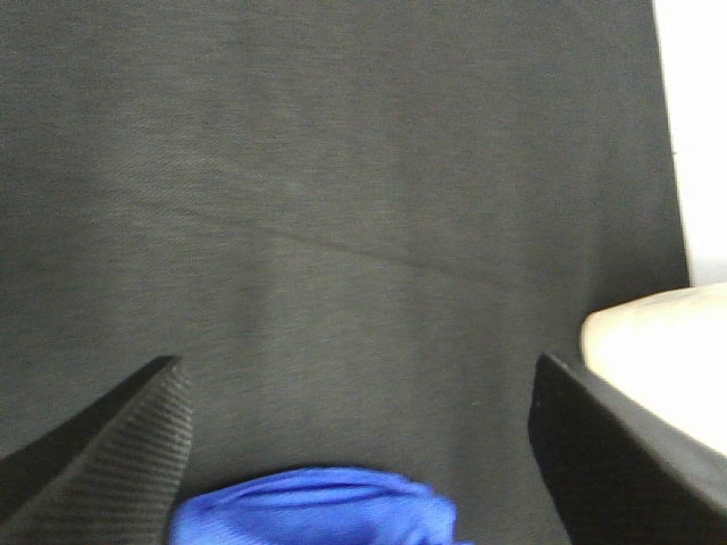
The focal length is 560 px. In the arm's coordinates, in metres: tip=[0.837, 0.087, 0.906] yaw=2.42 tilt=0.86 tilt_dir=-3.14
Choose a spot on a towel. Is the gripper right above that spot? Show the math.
Towel: pixel (318, 506)
Spot straight below the gripper: (97, 365)
Offset right in the image ≈ 0.113 m
Offset up in the image ≈ -0.074 m
Image right, in the arm's axes = (cos(yaw), sin(yaw)) = (cos(2.42), sin(2.42)) = (-0.751, 0.661)
Image up, in the arm's axes = (-sin(yaw), cos(yaw)) = (-0.661, -0.751)
Move = offset right * image right + offset up * image up = 0.113 * (-0.751, 0.661) + (-0.074) * (-0.661, -0.751) = (-0.036, 0.130) m
New position = tip + move = (0.837, 0.087) + (-0.036, 0.130) = (0.801, 0.217) m
Length of the move = sqrt((-0.036)^2 + 0.130^2) = 0.135 m
Lined up (within 0.02 m)? 0.135 >= 0.02, so no
